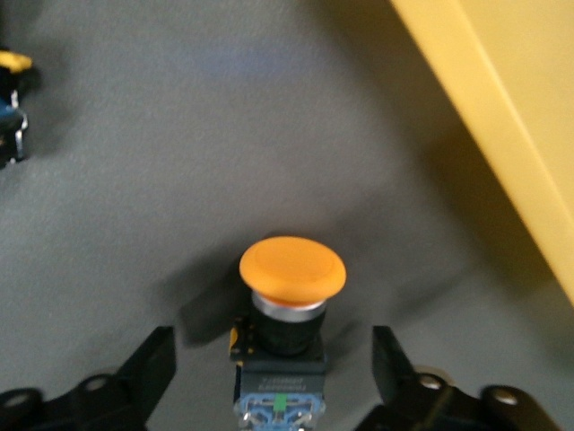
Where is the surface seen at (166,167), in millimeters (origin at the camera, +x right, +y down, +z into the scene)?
(-45, -18, 127)

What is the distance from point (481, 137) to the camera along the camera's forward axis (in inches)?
4.27

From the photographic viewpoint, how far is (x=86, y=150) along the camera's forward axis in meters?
0.122

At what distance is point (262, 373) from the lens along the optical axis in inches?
4.62

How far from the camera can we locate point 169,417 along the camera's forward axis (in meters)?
0.162

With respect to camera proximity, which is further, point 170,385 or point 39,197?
point 170,385

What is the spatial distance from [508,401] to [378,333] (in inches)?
2.07

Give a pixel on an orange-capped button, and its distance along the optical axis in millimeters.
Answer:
(289, 296), 107 millimeters

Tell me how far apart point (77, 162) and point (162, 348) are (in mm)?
78

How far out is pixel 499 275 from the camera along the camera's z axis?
0.523 ft

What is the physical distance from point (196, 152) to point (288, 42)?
5.0 centimetres

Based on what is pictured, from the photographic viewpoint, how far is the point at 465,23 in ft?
0.315

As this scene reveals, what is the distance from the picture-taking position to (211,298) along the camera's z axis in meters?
0.146

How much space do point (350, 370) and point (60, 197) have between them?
5.71 inches

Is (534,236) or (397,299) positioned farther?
(397,299)

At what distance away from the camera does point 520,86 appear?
0.132 meters

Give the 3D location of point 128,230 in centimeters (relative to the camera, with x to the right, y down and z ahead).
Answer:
(-6.2, 0.5, 13.2)

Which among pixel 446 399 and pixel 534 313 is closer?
pixel 446 399
